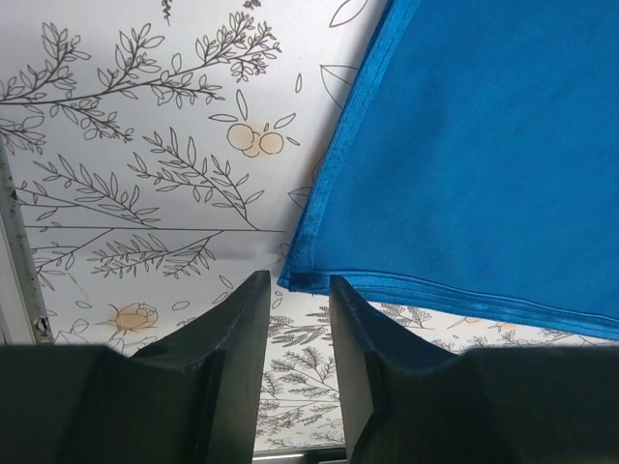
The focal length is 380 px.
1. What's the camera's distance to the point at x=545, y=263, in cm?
19.2 centimetres
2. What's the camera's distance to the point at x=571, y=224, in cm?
17.7 centimetres
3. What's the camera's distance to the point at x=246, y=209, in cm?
14.4 centimetres
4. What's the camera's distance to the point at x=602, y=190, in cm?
16.7 centimetres
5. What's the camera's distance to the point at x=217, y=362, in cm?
6.6 centimetres
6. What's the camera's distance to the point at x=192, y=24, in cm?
10.4 centimetres
